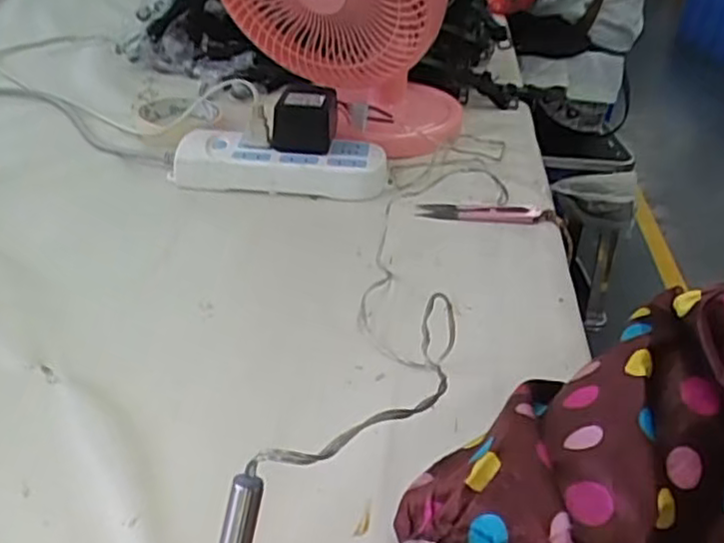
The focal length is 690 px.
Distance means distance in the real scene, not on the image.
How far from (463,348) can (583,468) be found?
162 millimetres

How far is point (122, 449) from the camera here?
347 millimetres

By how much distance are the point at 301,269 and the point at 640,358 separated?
26.3cm

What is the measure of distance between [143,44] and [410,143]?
1.306 feet

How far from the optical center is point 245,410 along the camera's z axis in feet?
1.252

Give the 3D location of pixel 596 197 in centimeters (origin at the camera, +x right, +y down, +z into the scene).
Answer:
(50.0, -15.8, 146.4)

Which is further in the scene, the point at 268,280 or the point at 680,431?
the point at 268,280

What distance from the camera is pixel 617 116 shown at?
4.672ft

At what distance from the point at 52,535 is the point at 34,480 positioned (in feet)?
0.118

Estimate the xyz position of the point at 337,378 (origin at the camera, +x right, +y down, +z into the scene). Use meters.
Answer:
(-0.015, 0.064, 0.406)

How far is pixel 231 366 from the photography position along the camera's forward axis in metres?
0.410

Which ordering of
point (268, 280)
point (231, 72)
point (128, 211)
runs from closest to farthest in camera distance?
1. point (268, 280)
2. point (128, 211)
3. point (231, 72)

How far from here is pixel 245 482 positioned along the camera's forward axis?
0.187 metres

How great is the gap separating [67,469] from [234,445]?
82 millimetres

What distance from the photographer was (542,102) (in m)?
1.250

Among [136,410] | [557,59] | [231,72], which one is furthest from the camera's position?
[557,59]

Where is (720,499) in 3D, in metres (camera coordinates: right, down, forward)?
(0.155, 0.099, 0.298)

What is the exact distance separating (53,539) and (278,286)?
8.73 inches

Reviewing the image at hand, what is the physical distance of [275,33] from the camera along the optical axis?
655mm

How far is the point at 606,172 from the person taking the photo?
144.7 cm

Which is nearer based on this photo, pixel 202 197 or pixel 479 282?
pixel 479 282

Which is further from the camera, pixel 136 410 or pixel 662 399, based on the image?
pixel 136 410

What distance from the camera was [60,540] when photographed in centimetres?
30.4
